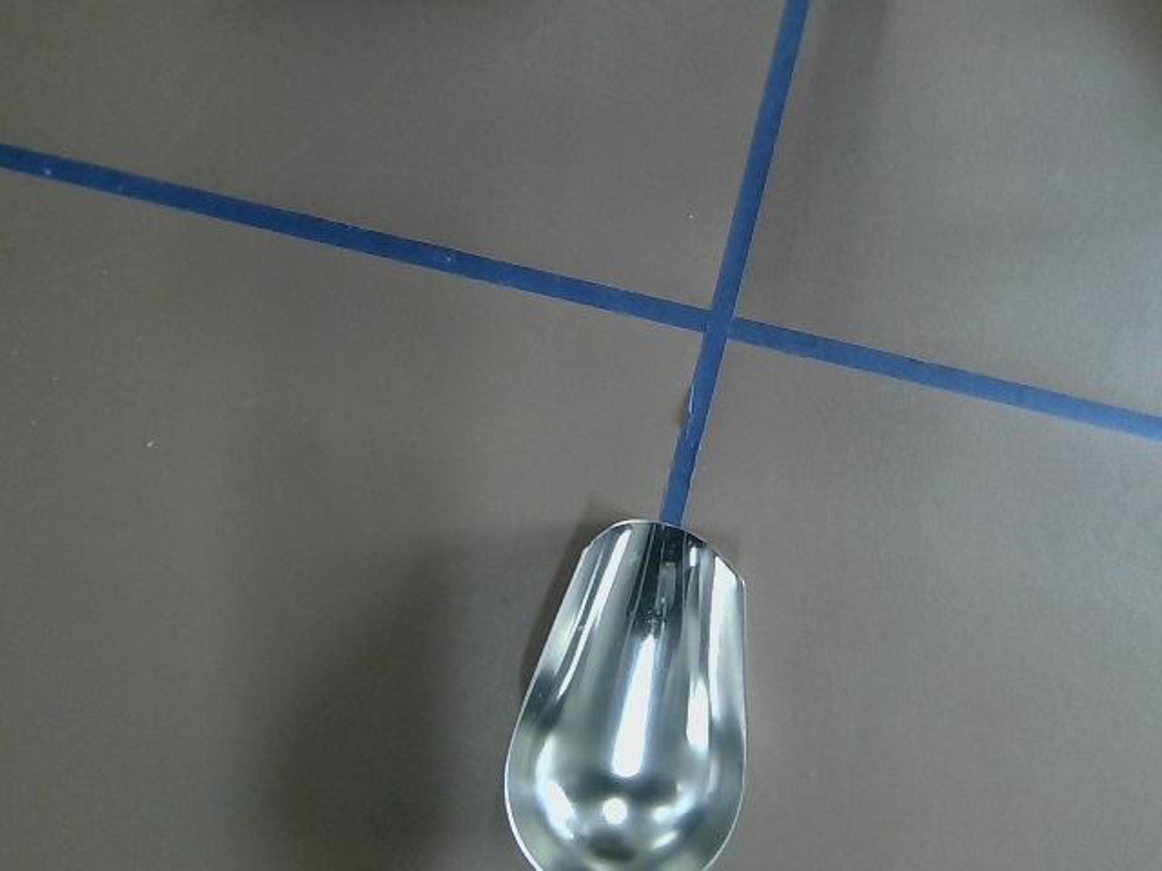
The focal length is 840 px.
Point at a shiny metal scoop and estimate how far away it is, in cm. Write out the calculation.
Position in the image: (627, 752)
Opposite edges: (527, 695), (743, 695)
Span in pixels = 743 - 527 = 216 px
Real span ≈ 9.1 cm
Depth = focal length × real span / span in pixels = 840 × 9.1 / 216 = 35.4 cm
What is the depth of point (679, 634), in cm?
34.9
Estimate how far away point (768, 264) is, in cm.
35.7
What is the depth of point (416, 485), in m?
0.36
